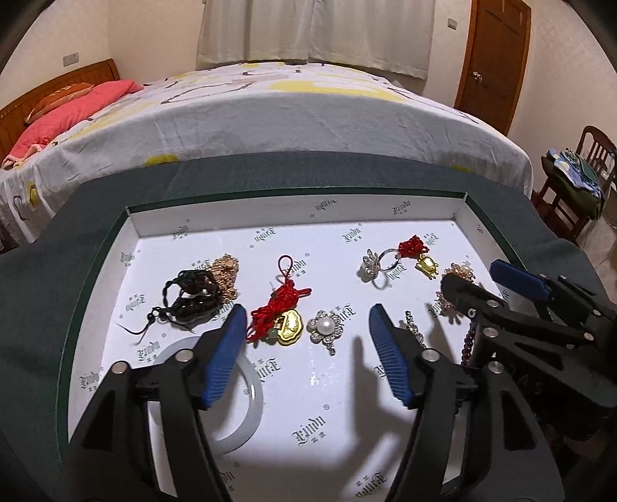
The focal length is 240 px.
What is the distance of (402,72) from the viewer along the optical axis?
127.3 cm

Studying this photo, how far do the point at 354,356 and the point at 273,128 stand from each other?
34.1 centimetres

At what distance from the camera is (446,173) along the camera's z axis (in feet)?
1.112

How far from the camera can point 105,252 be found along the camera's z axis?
13.3 cm

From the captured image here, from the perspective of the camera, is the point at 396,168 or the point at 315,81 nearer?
the point at 396,168

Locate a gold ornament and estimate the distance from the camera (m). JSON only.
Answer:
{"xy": [224, 274], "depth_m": 0.152}

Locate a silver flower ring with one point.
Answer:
[376, 264]

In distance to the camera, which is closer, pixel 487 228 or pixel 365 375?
pixel 365 375

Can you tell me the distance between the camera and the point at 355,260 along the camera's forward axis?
0.583ft

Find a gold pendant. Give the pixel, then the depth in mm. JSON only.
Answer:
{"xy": [285, 317], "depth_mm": 136}

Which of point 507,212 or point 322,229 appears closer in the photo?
point 322,229

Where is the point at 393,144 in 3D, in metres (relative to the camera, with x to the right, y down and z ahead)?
(0.144, -0.178, 0.358)

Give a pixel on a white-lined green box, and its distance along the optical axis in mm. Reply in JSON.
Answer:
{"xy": [293, 214], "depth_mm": 194}

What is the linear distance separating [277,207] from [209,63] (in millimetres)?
1742

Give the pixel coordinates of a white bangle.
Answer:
[246,409]

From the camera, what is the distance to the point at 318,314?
14.6 centimetres

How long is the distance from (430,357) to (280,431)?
0.276ft

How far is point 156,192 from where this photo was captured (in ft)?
0.879

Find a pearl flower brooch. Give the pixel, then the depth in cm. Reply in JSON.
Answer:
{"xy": [325, 328], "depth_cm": 13.9}

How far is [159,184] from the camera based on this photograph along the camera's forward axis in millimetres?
283

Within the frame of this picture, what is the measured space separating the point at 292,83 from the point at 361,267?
434 mm

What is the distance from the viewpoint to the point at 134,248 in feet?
0.561

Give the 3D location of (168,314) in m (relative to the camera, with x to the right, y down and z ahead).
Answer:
(-0.094, 0.044, 0.136)
